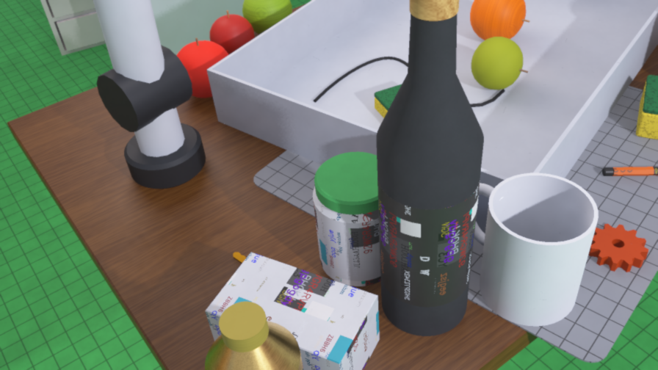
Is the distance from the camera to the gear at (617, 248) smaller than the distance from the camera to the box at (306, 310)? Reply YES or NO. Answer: NO
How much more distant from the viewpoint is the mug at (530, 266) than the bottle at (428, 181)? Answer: 6.8 centimetres
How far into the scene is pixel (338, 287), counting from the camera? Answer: 53.5 centimetres
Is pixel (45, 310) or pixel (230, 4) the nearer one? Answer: pixel (45, 310)
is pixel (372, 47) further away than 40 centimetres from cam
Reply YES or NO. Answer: YES
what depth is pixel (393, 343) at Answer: 56.2 centimetres
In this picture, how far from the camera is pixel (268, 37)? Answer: 84.2 centimetres
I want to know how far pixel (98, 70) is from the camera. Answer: 221.9 centimetres
